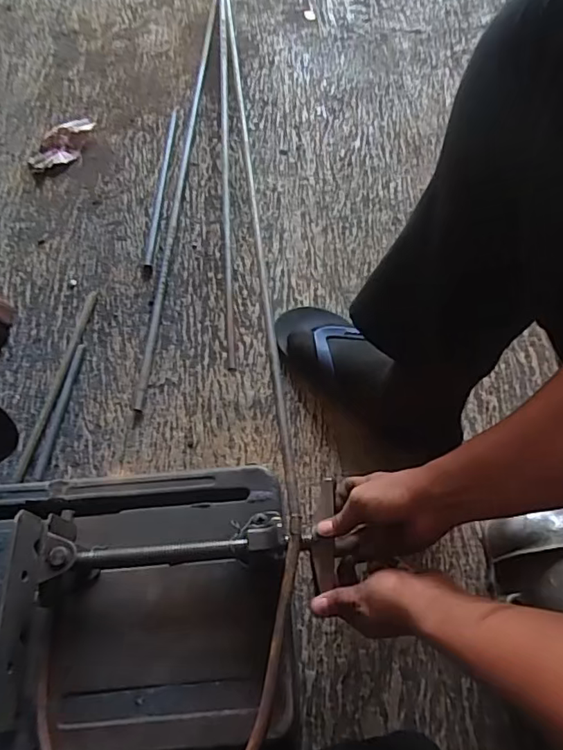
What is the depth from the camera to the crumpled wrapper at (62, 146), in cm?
88.9
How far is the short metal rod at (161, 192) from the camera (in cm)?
85.6
